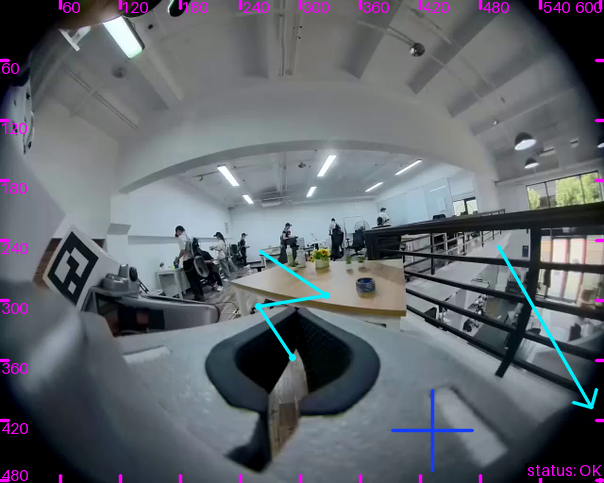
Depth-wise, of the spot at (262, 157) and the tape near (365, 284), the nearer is the tape near (365, 284).
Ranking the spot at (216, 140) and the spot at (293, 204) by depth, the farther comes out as the spot at (293, 204).
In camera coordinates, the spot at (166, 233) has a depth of 268 cm.
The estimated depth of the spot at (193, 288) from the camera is 274 cm.
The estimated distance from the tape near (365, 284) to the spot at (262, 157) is 409 cm.
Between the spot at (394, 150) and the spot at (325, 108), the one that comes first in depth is the spot at (325, 108).
